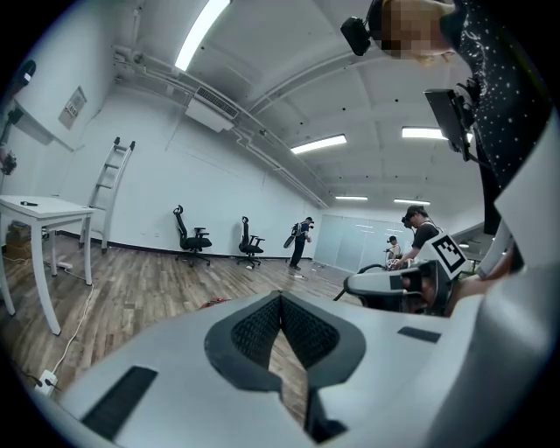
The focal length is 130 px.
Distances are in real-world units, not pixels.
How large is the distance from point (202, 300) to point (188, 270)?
3.094 feet

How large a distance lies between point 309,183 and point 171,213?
4959mm

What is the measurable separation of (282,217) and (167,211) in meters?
3.570

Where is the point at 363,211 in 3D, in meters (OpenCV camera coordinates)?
(3.882, -0.608, 5.537)

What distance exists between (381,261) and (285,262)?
13.076ft

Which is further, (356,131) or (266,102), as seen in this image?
(356,131)

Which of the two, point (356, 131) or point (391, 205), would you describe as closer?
point (356, 131)

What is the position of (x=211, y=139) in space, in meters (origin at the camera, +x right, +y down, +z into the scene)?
(-1.690, -2.092, 2.711)

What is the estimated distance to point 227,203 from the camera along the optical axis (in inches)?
130.16

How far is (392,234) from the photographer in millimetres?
4537

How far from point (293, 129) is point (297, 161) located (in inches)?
53.17

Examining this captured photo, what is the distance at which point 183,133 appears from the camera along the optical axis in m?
2.212

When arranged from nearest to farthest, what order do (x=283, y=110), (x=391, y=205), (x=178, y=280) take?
1. (x=178, y=280)
2. (x=283, y=110)
3. (x=391, y=205)

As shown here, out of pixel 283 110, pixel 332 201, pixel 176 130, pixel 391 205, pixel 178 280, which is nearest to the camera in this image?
pixel 178 280

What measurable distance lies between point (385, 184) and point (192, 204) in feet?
20.822

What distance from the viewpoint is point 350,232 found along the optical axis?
572.4cm

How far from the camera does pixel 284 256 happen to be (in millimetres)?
5261

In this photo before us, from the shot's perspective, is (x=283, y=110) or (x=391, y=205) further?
(x=391, y=205)

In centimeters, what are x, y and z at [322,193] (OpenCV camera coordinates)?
(213.0, -153.8, 637.5)

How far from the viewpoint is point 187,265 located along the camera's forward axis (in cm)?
217.5

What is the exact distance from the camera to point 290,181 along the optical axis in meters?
4.587

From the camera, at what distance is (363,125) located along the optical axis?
2422 millimetres

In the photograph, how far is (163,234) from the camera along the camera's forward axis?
7.375ft
